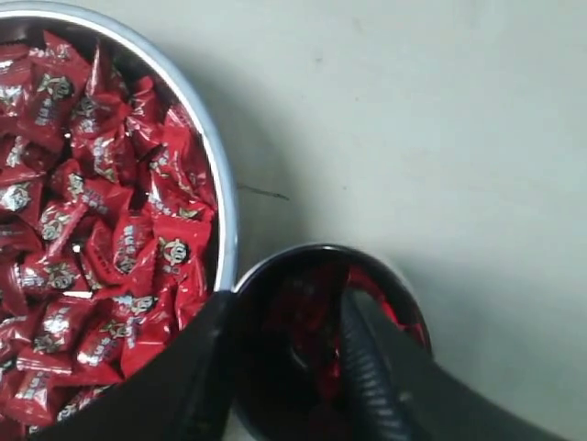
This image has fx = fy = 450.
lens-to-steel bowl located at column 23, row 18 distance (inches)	8.7
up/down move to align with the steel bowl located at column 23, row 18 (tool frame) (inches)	3.0 up
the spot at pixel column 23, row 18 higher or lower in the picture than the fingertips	higher
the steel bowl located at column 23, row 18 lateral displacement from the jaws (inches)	5.0 left
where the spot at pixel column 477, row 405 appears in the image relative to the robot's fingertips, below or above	below
